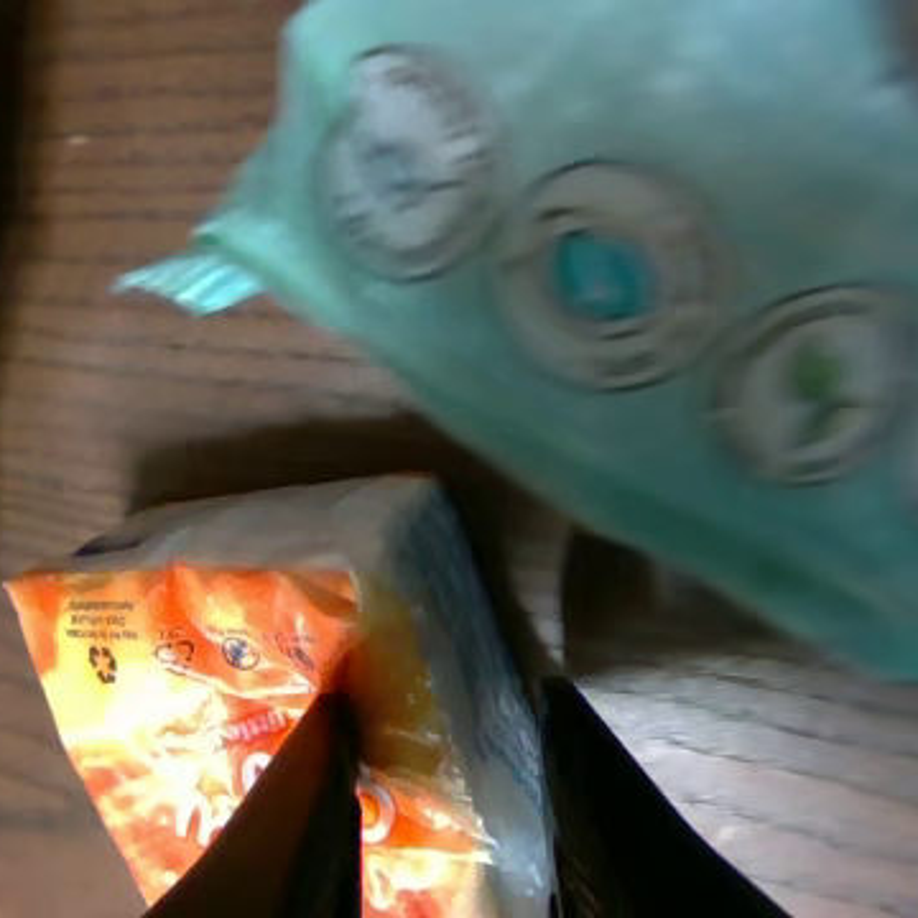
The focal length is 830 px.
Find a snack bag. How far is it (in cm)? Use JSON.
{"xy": [253, 600], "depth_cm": 8.6}
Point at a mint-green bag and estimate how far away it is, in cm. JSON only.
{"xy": [807, 294], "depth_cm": 4.9}
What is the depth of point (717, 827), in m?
0.103
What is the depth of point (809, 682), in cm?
9.2
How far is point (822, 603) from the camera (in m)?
0.064
